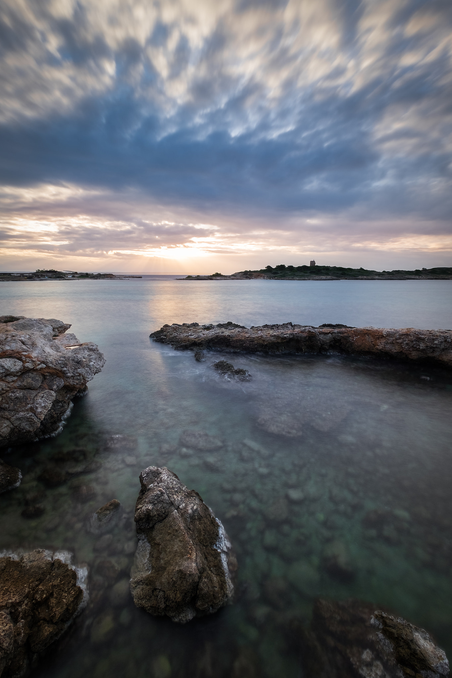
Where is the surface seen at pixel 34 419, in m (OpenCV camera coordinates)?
(-3.82, 1.60, 5.20)

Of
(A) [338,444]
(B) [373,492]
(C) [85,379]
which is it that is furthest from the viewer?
(C) [85,379]

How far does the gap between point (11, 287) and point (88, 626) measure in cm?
6736

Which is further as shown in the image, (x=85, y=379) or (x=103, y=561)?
(x=85, y=379)

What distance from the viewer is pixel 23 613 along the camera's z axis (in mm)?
2486

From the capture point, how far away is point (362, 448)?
5.38 metres

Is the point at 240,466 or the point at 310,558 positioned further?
the point at 240,466

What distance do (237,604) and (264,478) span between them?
6.16 ft

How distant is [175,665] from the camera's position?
8.10ft

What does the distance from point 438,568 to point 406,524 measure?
1.93 ft

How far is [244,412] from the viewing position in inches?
269

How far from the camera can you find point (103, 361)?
7.54m

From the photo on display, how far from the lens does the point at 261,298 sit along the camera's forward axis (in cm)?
3638

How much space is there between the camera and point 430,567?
3.23 metres

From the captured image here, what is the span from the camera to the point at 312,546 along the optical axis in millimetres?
3516

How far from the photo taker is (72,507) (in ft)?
13.2

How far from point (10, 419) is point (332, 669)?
5.95m

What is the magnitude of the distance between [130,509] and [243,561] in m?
1.86

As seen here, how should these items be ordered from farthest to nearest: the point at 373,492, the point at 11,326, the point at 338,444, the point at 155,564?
1. the point at 11,326
2. the point at 338,444
3. the point at 373,492
4. the point at 155,564

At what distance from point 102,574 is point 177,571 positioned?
107 cm

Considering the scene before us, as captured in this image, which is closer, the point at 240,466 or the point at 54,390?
the point at 240,466

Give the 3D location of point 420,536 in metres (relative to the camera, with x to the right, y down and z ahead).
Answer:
(2.69, 2.74, 3.60)

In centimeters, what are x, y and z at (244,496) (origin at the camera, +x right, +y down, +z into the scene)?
(30, 258, 426)
